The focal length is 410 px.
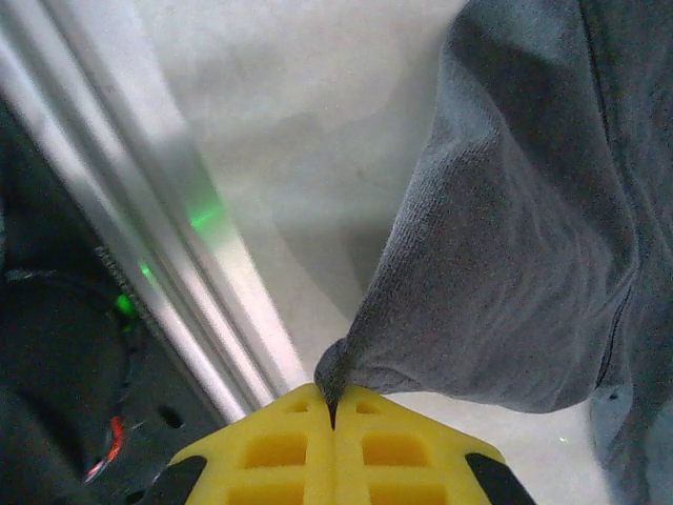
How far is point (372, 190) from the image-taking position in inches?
6.72

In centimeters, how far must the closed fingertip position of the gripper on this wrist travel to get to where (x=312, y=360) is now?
10.6

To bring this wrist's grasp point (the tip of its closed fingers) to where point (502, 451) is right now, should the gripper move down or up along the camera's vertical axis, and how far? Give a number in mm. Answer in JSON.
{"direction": "down", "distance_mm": 86}

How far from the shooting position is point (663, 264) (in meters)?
0.204

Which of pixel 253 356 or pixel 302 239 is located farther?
pixel 253 356

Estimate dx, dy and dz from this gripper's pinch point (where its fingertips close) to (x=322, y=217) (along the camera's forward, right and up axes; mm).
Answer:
(78, -4, 50)

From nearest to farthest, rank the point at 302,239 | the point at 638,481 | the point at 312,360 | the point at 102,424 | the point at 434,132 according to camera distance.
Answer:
the point at 102,424, the point at 434,132, the point at 302,239, the point at 312,360, the point at 638,481

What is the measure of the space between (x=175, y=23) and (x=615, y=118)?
17.6 cm

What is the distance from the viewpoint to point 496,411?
0.234 meters

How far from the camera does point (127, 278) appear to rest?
0.547 ft

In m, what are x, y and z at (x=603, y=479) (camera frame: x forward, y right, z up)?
(0.281, 0.187, -0.155)

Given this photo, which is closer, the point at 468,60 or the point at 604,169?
the point at 468,60

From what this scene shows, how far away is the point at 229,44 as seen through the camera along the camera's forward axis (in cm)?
14.1

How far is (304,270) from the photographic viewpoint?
0.586 ft

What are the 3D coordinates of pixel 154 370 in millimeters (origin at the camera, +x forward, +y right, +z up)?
(177, -76, -50)

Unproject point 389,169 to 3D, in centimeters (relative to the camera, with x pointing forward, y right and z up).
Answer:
(16.9, 2.4, 3.4)

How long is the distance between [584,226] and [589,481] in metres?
0.204

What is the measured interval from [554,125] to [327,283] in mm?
115

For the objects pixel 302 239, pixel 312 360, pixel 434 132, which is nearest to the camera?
pixel 434 132

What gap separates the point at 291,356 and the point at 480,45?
0.157 meters

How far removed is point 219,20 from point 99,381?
0.407ft

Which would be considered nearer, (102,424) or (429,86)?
(102,424)

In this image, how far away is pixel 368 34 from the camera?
0.486ft

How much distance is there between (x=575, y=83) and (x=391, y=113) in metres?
0.075

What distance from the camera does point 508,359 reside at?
184 millimetres

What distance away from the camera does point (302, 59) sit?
0.483ft

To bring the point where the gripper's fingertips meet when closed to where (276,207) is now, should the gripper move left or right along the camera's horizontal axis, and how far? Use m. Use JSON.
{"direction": "left", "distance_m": 0.023}
